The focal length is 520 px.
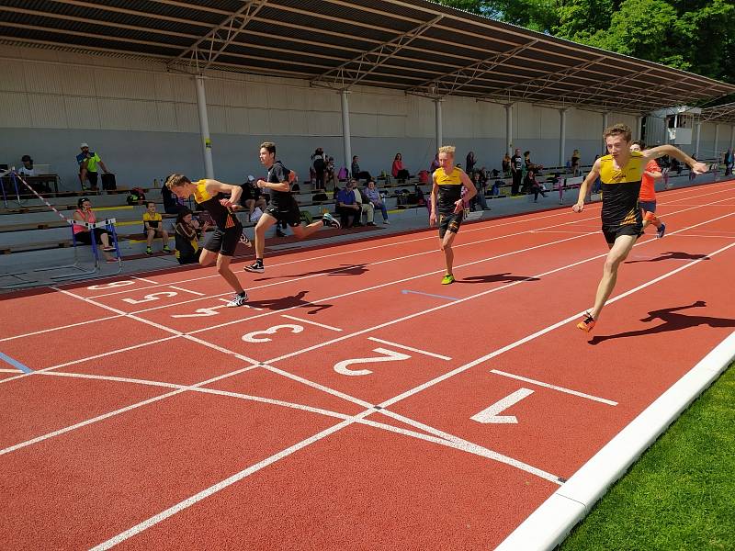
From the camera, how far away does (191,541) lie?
287 cm

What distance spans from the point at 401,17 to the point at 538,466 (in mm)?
17133

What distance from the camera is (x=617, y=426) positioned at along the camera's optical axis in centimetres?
390

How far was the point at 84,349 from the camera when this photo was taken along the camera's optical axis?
245 inches

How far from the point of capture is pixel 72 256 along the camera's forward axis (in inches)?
514

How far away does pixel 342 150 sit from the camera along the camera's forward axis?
25656 millimetres

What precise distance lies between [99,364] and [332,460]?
339cm

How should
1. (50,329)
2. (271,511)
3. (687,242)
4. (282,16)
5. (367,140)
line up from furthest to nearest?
(367,140) → (282,16) → (687,242) → (50,329) → (271,511)

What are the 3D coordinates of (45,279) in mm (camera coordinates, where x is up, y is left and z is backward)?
(-83, 6479, -10562)

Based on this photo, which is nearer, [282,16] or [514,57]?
[282,16]

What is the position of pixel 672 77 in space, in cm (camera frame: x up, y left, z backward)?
(1228, -1895, -3256)

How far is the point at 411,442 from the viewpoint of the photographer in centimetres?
382

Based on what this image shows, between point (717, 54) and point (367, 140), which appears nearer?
point (367, 140)

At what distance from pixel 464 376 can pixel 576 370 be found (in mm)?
1073

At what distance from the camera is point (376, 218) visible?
19875 millimetres

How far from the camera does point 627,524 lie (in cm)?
282

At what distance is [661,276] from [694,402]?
206 inches

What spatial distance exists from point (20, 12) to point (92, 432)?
14.1m

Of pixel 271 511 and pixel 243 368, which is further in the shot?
pixel 243 368

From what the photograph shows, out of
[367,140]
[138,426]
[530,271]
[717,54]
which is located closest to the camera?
[138,426]

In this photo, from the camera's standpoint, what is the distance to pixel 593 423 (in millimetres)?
3965

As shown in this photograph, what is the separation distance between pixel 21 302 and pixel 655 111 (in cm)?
4827

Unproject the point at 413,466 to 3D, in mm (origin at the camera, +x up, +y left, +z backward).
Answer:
(-1276, -309, -3498)
